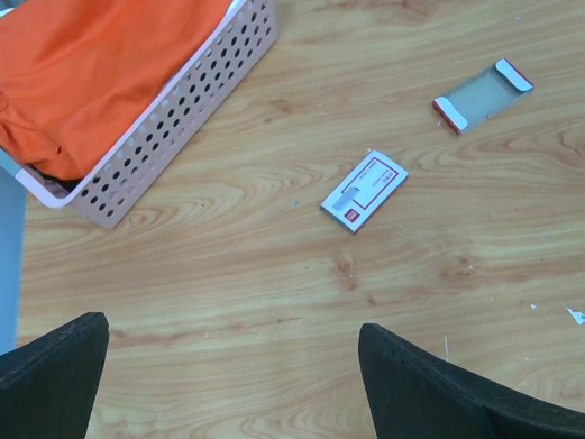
width check, the small white box at pixel (376, 177) vs 0.02 m: is it wider
Return JSON.
Answer: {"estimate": true}
Length of the small white box at pixel (376, 177)? Report lengths in metres. Return JSON.
Answer: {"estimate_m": 0.069}
What's the depth of the small white box at pixel (376, 177) in this frame? Report lengths in metres. Return JSON.
Answer: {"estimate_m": 0.371}
